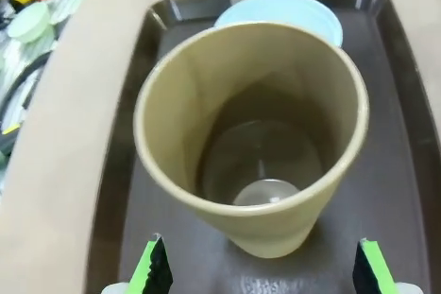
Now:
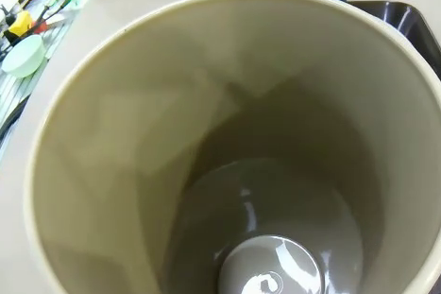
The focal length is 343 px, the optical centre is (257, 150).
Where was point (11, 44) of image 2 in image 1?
[15, 12]
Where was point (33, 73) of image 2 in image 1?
[38, 38]
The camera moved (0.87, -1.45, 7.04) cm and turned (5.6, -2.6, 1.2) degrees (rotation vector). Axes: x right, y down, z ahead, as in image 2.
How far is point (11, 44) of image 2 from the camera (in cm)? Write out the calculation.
In image 1: (15, 12)
Lens distortion: too large to triangulate
Depth by eye ~ 66.2 cm
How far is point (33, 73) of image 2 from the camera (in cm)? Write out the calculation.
In image 1: (38, 38)
Lens distortion: too large to triangulate
Depth by eye ~ 63.0 cm
